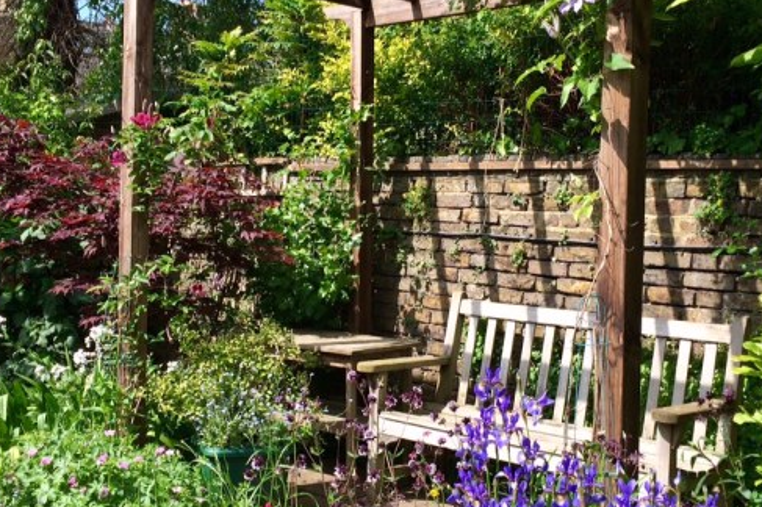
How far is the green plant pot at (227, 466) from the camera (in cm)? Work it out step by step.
Endpoints: (200, 453), (253, 453)
Actual size ~ 25.7 cm
Size in the image = 253 - 200 = 53 px
Focal length ~ 1070 px
Distance from the camera = focal length * actual size / size in the image = 1070 * 25.7 / 53 = 518.8 cm
